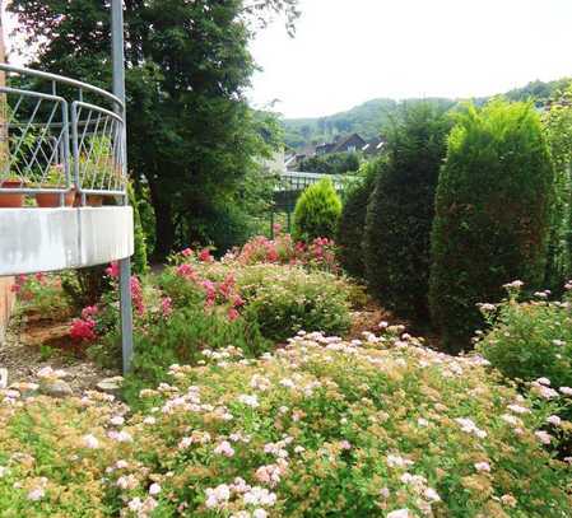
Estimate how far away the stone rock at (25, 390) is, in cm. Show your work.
Opposite edges: (7, 388), (39, 387)
Actual size: about 17.3 cm
Size in pixels = sqrt((39 - 7)^2 + (388 - 387)^2) = 32 px
Focal length: about 540 px
Distance = focal length * actual size / size in pixels = 540 * 17.3 / 32 = 291.9 cm
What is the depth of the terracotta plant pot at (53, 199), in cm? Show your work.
Opposite edges: (36, 201), (75, 197)
Actual size: about 28.8 cm
Size in pixels = sqrt((75 - 36)^2 + (201 - 197)^2) = 39 px
Distance = focal length * actual size / size in pixels = 540 * 28.8 / 39 = 398.8 cm
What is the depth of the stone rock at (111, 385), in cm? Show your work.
Opposite edges: (95, 385), (122, 385)
Actual size: about 24.3 cm
Size in pixels = 122 - 95 = 27 px
Distance = focal length * actual size / size in pixels = 540 * 24.3 / 27 = 486.0 cm
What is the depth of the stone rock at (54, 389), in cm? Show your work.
Opposite edges: (40, 389), (71, 387)
Actual size: about 26.4 cm
Size in pixels = sqrt((71 - 40)^2 + (389 - 387)^2) = 31 px
Distance = focal length * actual size / size in pixels = 540 * 26.4 / 31 = 459.9 cm
